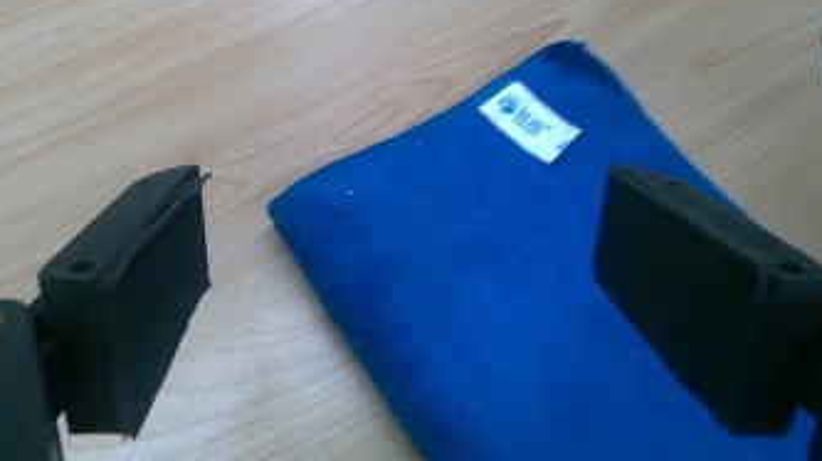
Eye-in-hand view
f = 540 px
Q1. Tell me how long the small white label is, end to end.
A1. 1.3 inches.

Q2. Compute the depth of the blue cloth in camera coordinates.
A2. 7.6 inches.

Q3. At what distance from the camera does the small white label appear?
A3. 8.5 inches.

